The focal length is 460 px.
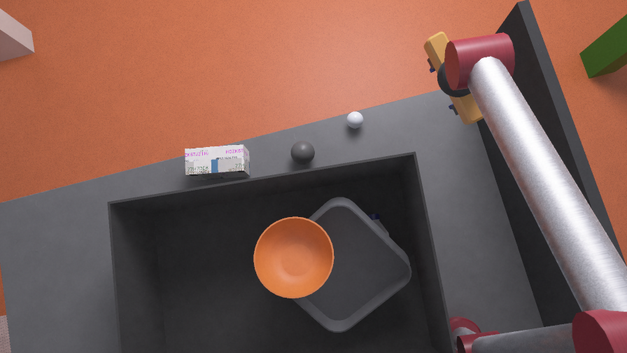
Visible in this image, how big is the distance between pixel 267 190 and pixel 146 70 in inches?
46.70

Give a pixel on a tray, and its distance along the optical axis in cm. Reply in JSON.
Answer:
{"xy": [355, 267], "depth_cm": 98.6}

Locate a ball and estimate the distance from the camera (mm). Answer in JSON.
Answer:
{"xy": [355, 120], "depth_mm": 1083}

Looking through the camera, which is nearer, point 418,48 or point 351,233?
point 351,233

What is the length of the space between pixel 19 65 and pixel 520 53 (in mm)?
1997

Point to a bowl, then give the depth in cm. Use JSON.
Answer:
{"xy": [293, 257], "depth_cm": 92.1}

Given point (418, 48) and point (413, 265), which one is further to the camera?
point (418, 48)

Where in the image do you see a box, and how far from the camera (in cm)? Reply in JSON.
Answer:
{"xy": [217, 162], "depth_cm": 104.4}

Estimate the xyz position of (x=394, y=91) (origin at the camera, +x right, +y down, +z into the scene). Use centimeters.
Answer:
(32.6, -34.2, 186.4)

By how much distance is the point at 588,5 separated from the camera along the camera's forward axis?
6.184ft

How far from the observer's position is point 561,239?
44.7cm

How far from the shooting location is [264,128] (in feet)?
6.12

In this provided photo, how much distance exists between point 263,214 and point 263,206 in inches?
0.72

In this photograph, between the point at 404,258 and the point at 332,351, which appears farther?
the point at 332,351

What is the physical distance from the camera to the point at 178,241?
109.1 cm

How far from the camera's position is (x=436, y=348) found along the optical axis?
97.1cm

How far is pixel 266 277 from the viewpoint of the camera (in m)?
0.89

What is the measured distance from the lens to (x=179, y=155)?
186.3 cm

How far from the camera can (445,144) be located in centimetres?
110.2

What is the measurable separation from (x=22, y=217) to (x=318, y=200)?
720 mm

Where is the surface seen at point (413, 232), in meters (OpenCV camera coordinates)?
(0.220, 0.123, 1.014)
